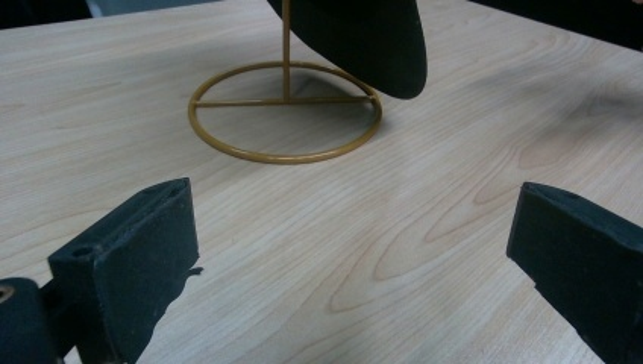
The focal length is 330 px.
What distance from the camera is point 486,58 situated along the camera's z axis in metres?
0.38

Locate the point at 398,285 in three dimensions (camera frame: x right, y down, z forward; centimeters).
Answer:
(3.8, 5.0, 15.8)

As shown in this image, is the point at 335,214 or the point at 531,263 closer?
the point at 531,263

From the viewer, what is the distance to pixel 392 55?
205 millimetres

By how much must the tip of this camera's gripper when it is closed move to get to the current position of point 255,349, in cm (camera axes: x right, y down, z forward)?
(-3.7, 6.2, 2.1)

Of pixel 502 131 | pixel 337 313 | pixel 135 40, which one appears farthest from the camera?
pixel 135 40

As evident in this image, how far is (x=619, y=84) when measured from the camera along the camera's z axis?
1.144 feet

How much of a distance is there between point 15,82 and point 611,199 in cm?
47.0

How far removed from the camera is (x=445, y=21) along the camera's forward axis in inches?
18.62

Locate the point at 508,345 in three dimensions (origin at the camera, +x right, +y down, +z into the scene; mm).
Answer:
(81, 71, 140)

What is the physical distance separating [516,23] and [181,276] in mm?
583

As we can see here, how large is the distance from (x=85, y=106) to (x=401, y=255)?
0.27 meters

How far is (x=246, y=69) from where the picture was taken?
0.32 metres

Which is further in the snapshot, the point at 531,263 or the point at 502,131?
the point at 502,131

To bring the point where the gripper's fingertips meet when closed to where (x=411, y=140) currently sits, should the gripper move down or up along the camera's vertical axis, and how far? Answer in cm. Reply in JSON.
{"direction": "up", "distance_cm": 3.8}

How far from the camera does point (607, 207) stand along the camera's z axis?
207mm

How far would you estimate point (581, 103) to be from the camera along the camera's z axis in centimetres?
31.0

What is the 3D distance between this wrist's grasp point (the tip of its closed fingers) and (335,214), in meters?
0.08

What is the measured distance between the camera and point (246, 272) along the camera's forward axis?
0.524 feet

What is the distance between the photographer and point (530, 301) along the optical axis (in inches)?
6.14

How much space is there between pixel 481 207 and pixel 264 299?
140 millimetres

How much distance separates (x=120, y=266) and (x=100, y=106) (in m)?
0.25

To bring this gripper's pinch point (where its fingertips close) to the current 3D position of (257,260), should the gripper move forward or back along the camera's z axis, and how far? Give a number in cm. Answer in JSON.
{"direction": "forward", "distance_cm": 5.3}

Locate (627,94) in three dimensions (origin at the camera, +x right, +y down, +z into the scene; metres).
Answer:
(0.311, -0.088, 0.331)

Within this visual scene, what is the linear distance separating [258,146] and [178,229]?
15.3 centimetres

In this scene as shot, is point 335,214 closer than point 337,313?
No

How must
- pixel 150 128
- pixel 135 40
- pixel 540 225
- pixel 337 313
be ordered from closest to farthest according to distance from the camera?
pixel 540 225 < pixel 337 313 < pixel 150 128 < pixel 135 40
